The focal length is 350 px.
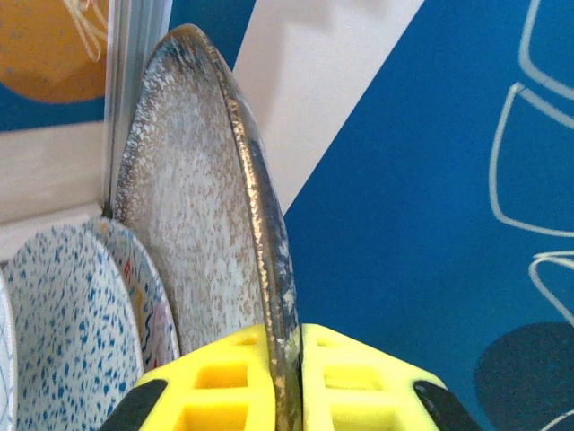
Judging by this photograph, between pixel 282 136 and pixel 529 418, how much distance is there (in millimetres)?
233

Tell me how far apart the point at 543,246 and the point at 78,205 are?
523 millimetres

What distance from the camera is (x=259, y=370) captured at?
0.222ft

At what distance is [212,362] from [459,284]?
0.570 feet

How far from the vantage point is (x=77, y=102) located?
37.6 cm

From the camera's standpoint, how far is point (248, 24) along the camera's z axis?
0.857 ft

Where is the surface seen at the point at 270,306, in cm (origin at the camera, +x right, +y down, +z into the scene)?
(-0.3, 1.7, 6.7)

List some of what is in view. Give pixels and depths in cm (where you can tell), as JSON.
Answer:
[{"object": "blue-speckled plate", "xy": [54, 333]}, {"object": "grey speckled plate", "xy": [193, 206], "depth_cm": 16.9}]

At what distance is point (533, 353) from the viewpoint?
0.183 m

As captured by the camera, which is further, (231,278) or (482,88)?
(482,88)

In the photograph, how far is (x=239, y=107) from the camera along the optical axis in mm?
81

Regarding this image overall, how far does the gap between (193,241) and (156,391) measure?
0.375 ft

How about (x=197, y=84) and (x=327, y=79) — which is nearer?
(x=197, y=84)

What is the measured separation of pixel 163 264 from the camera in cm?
21.5

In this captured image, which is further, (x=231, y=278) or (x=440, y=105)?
(x=440, y=105)

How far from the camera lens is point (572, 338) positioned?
16.8 cm

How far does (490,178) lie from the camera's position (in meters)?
0.175

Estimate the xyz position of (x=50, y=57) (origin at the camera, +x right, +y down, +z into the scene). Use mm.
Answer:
(-220, -147, 326)
